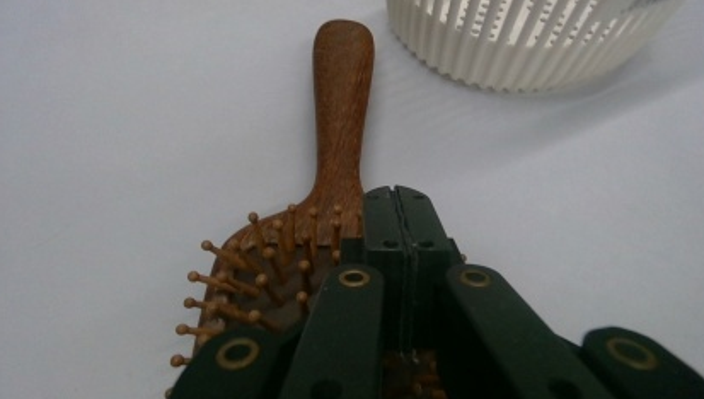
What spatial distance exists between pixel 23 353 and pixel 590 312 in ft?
0.66

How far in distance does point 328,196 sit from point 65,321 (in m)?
0.10

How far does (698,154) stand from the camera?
0.17 meters

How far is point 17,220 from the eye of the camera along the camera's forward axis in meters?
0.15

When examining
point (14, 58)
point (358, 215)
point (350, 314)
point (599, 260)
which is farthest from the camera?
point (14, 58)

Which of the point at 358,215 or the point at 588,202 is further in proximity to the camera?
the point at 588,202

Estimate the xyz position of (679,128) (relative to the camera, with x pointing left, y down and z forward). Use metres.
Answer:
(-0.156, -0.034, 0.174)

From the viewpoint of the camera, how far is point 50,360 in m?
0.13

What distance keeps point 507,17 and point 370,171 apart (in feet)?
0.27

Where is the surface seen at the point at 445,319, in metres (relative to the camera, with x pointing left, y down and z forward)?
(-0.019, 0.024, 0.073)

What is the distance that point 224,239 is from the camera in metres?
0.15

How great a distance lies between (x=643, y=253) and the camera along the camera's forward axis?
144 mm

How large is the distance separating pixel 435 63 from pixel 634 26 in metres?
0.09

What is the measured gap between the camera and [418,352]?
89mm

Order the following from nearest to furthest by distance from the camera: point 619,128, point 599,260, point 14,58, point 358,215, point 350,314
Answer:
point 350,314, point 358,215, point 599,260, point 619,128, point 14,58

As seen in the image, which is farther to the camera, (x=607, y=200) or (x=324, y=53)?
(x=324, y=53)

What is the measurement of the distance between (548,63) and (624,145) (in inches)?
2.08

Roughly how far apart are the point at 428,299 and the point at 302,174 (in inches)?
3.79

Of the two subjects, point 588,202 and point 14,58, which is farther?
point 14,58

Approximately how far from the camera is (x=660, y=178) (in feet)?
0.53

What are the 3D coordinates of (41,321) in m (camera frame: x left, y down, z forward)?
(0.111, 0.044, 0.133)

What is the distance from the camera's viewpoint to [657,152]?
0.548 feet

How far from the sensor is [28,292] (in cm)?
13.8
